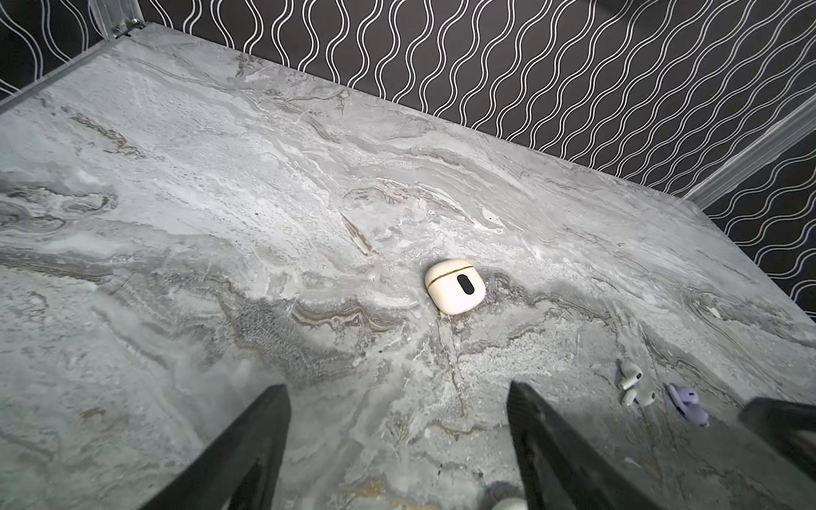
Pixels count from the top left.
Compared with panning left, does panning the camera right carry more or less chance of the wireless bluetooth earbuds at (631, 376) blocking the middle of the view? more
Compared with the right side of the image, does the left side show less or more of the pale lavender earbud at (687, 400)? less
